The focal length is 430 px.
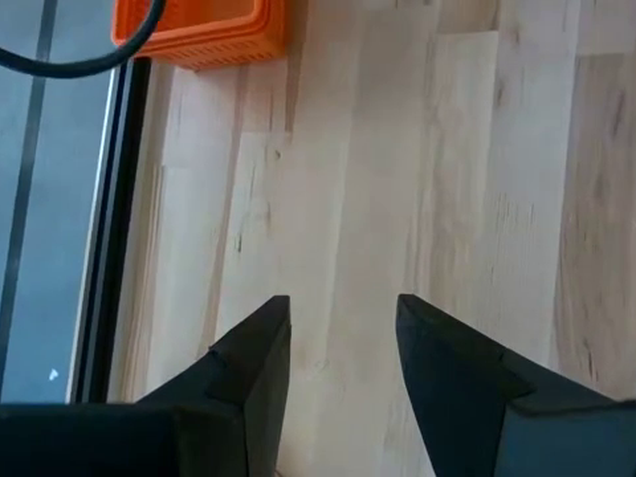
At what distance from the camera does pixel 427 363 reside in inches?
3.36

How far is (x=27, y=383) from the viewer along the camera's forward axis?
1550mm

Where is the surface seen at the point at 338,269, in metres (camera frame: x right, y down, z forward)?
(0.014, 0.022, 0.297)

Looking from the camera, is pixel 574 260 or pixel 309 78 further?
pixel 309 78

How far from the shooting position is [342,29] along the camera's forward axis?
312mm

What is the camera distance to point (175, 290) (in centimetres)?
34.0

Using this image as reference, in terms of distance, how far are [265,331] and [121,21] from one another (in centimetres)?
37.9

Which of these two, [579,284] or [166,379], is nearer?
[579,284]

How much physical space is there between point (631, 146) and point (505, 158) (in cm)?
6.6

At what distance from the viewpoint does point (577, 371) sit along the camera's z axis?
9.67 inches

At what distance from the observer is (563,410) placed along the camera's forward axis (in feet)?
0.160

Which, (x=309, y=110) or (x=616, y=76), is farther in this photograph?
(x=309, y=110)

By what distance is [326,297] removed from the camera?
0.978 feet

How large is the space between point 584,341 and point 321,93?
233 mm

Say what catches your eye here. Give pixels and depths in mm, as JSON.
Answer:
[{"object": "orange basket", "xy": [200, 31], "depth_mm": 289}]

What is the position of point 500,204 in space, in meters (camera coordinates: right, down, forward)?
(0.112, -0.021, 0.267)

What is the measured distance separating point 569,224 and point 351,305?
5.55 inches

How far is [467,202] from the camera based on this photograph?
0.898ft
